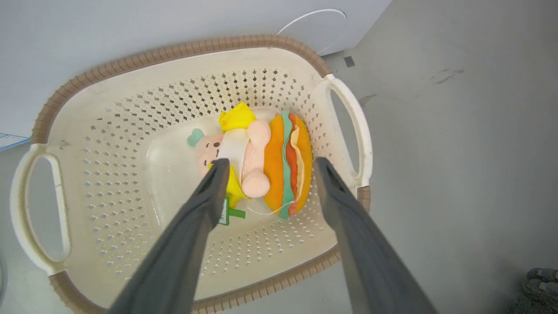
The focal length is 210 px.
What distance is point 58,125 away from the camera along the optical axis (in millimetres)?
203

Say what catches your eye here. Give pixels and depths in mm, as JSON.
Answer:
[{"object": "basket", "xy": [174, 48], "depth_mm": 215}, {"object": "plush", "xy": [285, 168], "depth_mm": 263}]

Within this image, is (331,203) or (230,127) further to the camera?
(230,127)

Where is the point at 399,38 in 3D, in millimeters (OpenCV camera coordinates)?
(242, -226, 411)

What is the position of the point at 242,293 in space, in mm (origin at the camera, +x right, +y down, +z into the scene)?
(-30, 121, 181)

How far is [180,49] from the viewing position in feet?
0.707

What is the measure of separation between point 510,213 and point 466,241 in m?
0.108

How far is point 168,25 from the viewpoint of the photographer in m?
0.192

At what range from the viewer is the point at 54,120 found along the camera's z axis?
19.8 cm

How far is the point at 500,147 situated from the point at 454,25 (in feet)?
0.870

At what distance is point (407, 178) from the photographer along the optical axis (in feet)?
1.218

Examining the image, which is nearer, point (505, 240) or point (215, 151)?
point (215, 151)

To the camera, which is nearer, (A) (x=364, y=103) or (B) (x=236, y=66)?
(B) (x=236, y=66)

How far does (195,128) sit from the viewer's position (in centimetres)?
34.6

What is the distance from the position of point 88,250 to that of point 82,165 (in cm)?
9.3

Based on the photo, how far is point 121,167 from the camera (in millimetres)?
296

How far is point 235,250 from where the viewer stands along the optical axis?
0.870ft

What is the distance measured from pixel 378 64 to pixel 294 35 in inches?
8.47
